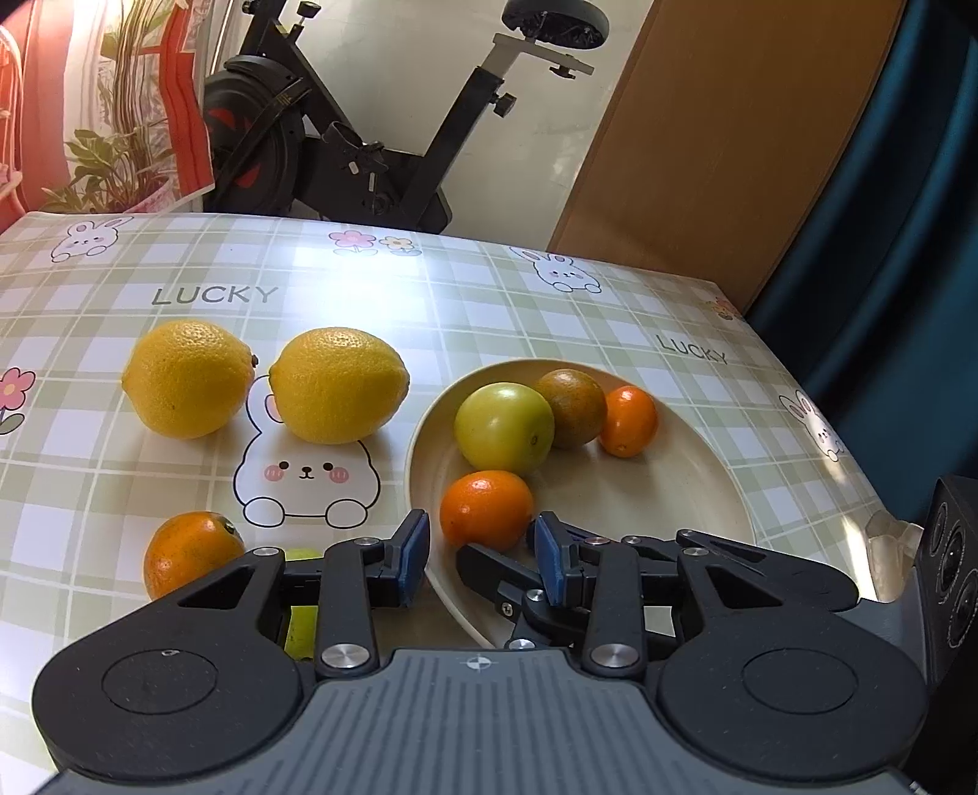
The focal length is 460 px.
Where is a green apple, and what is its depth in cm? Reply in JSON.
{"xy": [504, 423], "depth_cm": 20.0}
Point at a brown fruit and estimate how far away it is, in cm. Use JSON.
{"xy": [575, 399], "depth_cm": 22.8}
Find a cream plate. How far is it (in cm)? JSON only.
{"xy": [657, 492], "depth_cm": 24.7}
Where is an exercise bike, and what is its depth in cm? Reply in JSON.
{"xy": [266, 158], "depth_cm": 87.4}
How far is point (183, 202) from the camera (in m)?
0.81
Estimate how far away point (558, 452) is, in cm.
24.8
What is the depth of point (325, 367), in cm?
18.2
